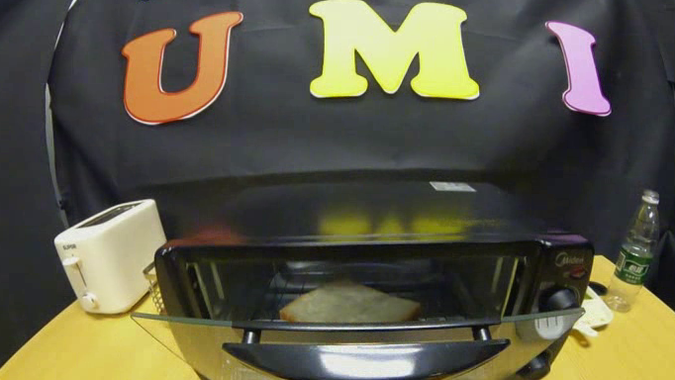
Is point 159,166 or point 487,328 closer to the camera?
point 487,328

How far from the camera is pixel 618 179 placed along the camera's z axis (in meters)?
0.54

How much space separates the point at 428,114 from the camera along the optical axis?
21.93 inches

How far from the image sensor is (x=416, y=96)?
21.82 inches

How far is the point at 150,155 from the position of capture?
0.57m

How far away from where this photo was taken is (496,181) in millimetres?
565

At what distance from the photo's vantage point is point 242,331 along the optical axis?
12.2cm

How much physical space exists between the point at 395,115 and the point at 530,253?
437mm

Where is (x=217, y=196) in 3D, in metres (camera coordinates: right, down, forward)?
(-0.231, 0.006, 0.582)

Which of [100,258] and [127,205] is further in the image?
[127,205]

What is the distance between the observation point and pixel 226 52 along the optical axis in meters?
0.55

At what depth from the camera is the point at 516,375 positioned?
18.4 cm

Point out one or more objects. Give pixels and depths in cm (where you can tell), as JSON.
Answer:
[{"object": "toaster oven", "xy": [366, 289]}, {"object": "door handle", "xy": [365, 360], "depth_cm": 10.9}]

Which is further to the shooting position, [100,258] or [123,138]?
[123,138]

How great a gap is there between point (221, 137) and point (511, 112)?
21.97 inches

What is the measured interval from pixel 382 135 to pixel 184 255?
44.7 cm

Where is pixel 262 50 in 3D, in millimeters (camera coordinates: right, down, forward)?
(-145, -316, 555)

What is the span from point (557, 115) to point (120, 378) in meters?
0.89
